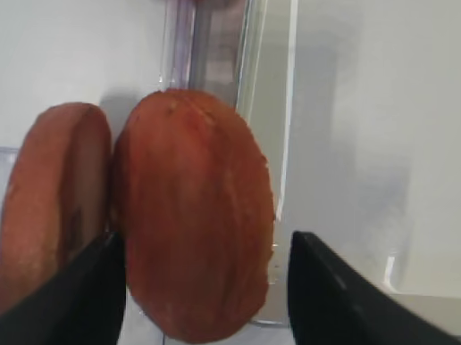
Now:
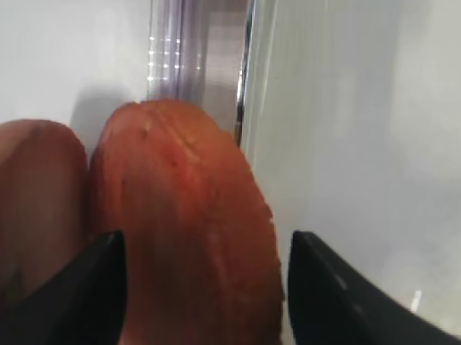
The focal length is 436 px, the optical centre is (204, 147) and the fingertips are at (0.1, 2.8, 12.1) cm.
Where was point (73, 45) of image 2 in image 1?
[100, 55]
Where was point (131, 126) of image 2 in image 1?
[158, 108]
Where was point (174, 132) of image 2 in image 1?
[196, 106]
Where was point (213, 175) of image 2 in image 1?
[226, 133]
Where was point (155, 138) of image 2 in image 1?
[179, 113]
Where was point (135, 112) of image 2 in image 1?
[161, 98]
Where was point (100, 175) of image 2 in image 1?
[129, 150]
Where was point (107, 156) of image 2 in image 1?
[133, 135]
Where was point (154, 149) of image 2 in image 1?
[178, 120]
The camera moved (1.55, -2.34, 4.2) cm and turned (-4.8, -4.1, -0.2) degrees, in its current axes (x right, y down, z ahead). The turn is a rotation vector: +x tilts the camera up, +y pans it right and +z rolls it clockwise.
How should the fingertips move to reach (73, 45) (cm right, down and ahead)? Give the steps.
Same point in image 1: (100, 55)
Lens distortion: small
Corrected for the turn = (100, 55) rotated by (4.8, 4.1, 0.2) degrees = (131, 17)
Shift in x = 131 - 73 = 58 px
Pixels from centre = 131 - 204 = -73 px
Depth = (focal length * move right - pixels from centre * move ahead) / shift = (436 * 1.55 - (-73) * 4.2) / 58 = (675.8 - (-306.6)) / 58 = 982.4 / 58 = 16.9 cm
Right of the camera = (x - centre x) * depth / focal length = (73 - 204) * 16.9 / 436 = -5.1 cm
Down from the camera = (y - centre y) * depth / focal length = (45 - 147) * 16.9 / 436 = -4.0 cm
From the fingertips = (right, down, depth) - fingertips = (-5.1, -4.0, 16.9) - (0.1, 2.8, 12.1) = (-5.2, -6.8, 4.8) cm
Between the fingers? no
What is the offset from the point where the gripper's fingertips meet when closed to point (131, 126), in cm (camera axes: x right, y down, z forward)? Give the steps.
Same point in image 1: (158, 108)
Lens distortion: small
Corrected for the turn = (158, 108) rotated by (4.8, 4.1, 0.2) degrees = (189, 71)
Shift in x = 189 - 131 = 58 px
Pixels from centre = 189 - 204 = -15 px
Depth = (focal length * move right - pixels from centre * move ahead) / shift = (436 * 1.55 - (-15) * 4.2) / 58 = (675.8 - (-63)) / 58 = 738.8 / 58 = 12.7 cm
Right of the camera = (x - centre x) * depth / focal length = (131 - 204) * 12.7 / 436 = -2.1 cm
Down from the camera = (y - centre y) * depth / focal length = (126 - 147) * 12.7 / 436 = -0.6 cm
From the fingertips = (right, down, depth) - fingertips = (-2.1, -0.6, 12.7) - (0.1, 2.8, 12.1) = (-2.2, -3.4, 0.6) cm
Between the fingers? no
